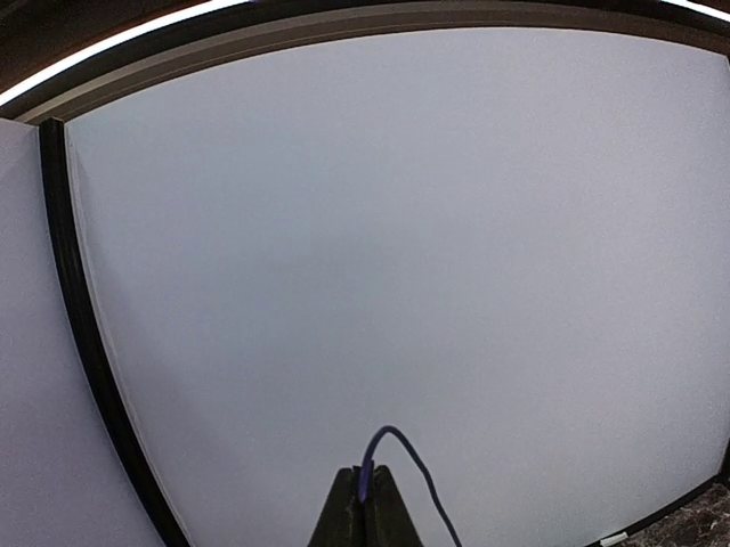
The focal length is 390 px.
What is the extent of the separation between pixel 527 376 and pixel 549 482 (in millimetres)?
225

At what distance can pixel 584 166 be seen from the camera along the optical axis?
46.8cm

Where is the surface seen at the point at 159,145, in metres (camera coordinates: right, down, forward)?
(-0.256, -0.169, 0.447)

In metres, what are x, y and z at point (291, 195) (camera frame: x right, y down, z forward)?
(-0.078, -0.097, 0.464)

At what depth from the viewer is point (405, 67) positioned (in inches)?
17.38

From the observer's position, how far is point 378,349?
1.634 ft

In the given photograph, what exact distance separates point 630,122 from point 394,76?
0.37m

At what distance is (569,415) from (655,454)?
28.1 cm

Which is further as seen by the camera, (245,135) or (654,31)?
(654,31)

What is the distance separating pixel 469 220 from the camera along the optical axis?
18.73 inches

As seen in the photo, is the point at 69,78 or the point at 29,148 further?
the point at 69,78

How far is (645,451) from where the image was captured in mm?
550

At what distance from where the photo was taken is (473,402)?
20.29 inches

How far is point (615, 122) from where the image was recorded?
0.46 meters

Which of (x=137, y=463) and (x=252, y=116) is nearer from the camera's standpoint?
(x=252, y=116)

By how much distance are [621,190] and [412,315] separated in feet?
1.19

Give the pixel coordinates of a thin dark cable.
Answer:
[408,446]

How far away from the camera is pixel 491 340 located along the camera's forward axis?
50.2 cm
